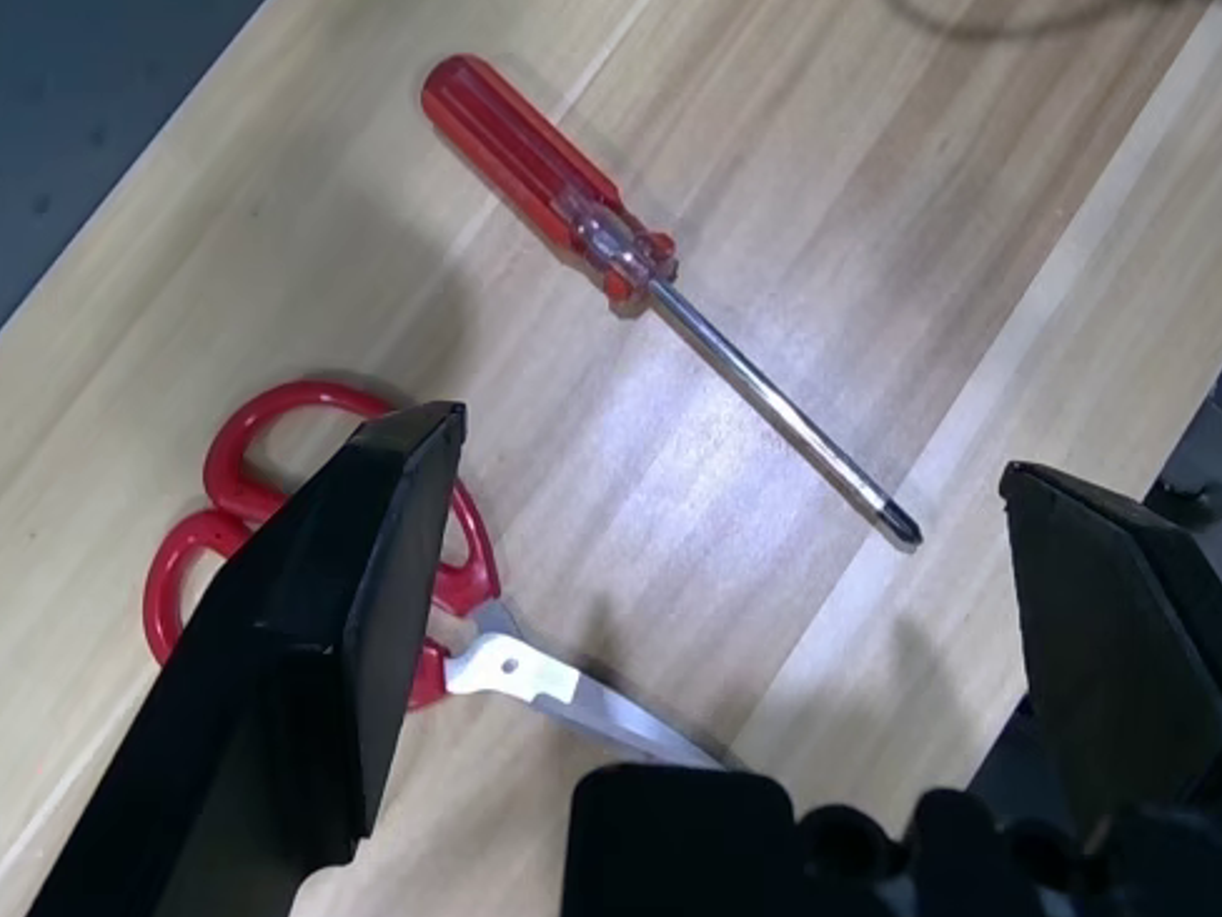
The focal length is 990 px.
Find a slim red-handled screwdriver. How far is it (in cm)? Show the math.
Location: (519, 151)
Edges: (435, 69), (920, 541)
Size in pixels = √((920 - 435)² + (541 - 69)²) = 677 px
True size ≈ 18.3 cm
Depth = focal length × true size / size in pixels = 990 × 18.3 / 677 = 26.8 cm
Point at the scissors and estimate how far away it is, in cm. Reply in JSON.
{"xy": [492, 662], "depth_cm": 25.2}
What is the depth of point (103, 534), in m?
0.277
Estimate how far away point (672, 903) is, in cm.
5.7
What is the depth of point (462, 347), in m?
0.273
